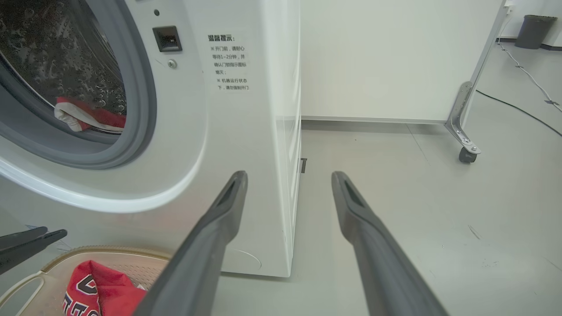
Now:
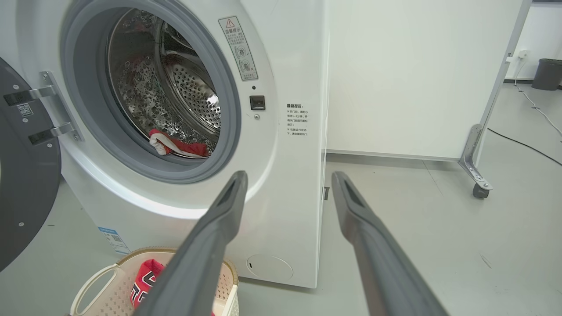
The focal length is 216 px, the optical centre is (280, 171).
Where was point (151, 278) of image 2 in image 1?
[88, 284]
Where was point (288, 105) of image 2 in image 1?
[210, 37]
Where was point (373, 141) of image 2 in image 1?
[354, 104]
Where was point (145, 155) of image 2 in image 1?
[53, 132]
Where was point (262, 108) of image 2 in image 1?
[177, 48]
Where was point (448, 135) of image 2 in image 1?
[436, 95]
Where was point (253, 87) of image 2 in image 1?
[156, 11]
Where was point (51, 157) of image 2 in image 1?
out of view
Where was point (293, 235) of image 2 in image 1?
[255, 225]
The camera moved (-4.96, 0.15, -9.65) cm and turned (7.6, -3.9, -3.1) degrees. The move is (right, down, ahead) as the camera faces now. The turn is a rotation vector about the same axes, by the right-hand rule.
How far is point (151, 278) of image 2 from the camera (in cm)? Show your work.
Same point in image 1: (88, 284)
Lens distortion: too large to triangulate
Depth by eye ≈ 45.4 cm
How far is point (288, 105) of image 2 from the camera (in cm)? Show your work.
Same point in image 1: (210, 37)
Lens distortion: small
With the camera's turn undone = (210, 37) rotated by (-7.6, 3.9, 3.1) degrees = (236, 73)
Parallax in x = 236 - 288 = -52 px
Pixels from centre = 236 - 280 = -44 px
Depth = (focal length · move right - pixels from centre · move ahead) / parallax = (216 · (-4.96) - (-44) · (-9.65)) / (-52) = (-1071.36 - 424.6) / (-52) = -1495.96 / (-52) = 28.8 cm
